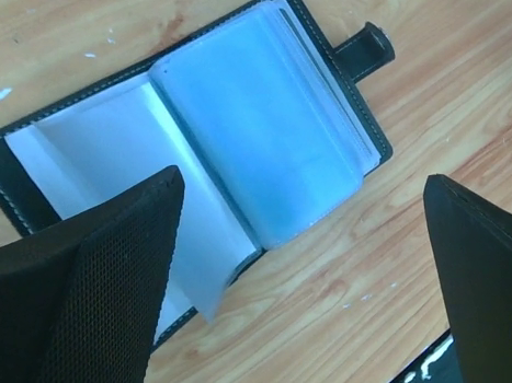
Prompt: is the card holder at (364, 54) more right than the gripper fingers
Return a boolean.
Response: true

